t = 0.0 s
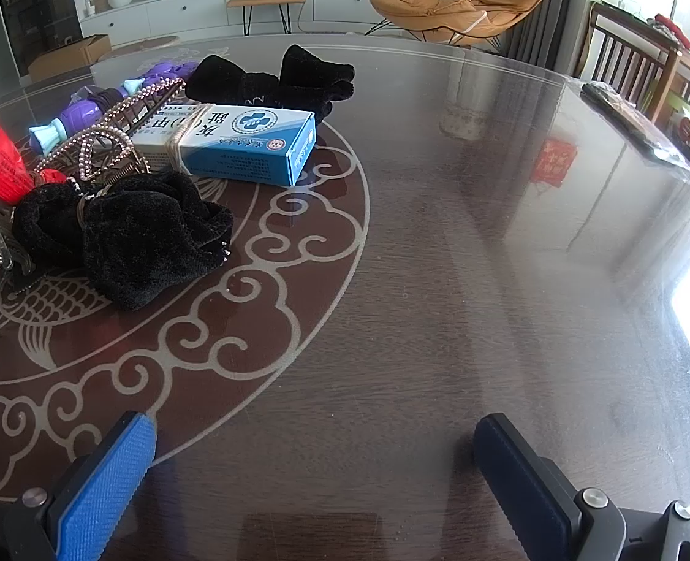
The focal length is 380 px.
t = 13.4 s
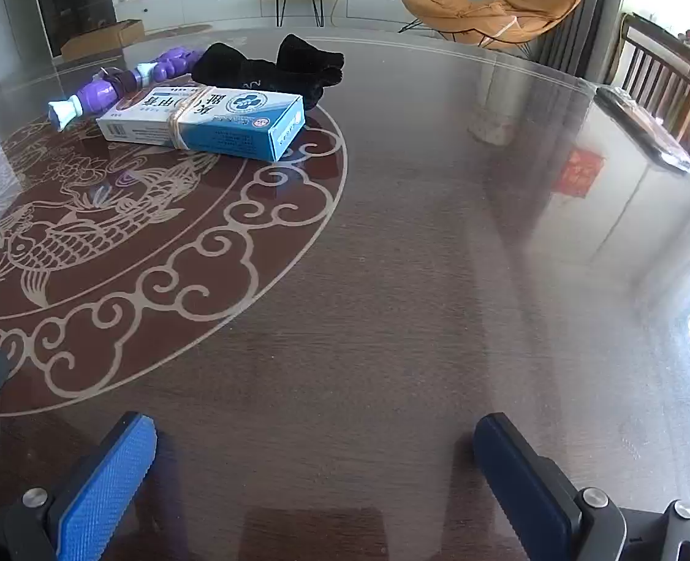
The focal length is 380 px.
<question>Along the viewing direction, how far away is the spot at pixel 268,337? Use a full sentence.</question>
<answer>From where the picture was taken, the spot at pixel 268,337 is about 13.0 cm away.</answer>
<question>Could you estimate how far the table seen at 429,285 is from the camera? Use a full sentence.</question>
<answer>Seen from the camera, the table seen at 429,285 lies at a depth of 15.1 cm.</answer>
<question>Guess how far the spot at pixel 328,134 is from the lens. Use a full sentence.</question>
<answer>The photo places the spot at pixel 328,134 at a depth of 22.3 cm.</answer>
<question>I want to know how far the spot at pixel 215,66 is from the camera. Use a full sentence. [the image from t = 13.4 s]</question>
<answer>Seen from the camera, the spot at pixel 215,66 lies at a depth of 21.4 cm.</answer>
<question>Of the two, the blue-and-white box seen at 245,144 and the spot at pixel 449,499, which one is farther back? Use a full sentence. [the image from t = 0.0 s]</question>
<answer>Measured from the camera, the farther of the blue-and-white box seen at 245,144 and the spot at pixel 449,499 is the blue-and-white box seen at 245,144.</answer>
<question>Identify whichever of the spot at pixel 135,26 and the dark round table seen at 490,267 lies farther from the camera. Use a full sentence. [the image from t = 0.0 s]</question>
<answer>Of the spot at pixel 135,26 and the dark round table seen at 490,267, the more remote from the camera is the spot at pixel 135,26.</answer>
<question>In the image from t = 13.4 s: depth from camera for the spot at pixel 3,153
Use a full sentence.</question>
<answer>The distance from the camera to the spot at pixel 3,153 is 22.6 cm.</answer>
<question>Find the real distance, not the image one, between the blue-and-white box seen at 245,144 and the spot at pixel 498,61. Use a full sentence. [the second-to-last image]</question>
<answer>Going straight from the blue-and-white box seen at 245,144 to the spot at pixel 498,61 covers 41.5 cm.</answer>
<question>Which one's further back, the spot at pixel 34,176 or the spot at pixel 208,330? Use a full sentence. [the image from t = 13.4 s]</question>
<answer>Measured from the camera, the farther of the spot at pixel 34,176 and the spot at pixel 208,330 is the spot at pixel 34,176.</answer>
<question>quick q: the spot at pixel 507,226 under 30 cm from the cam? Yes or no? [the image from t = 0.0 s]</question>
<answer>yes</answer>
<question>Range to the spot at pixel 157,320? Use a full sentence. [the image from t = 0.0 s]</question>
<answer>The spot at pixel 157,320 is at a depth of 13.0 cm.</answer>
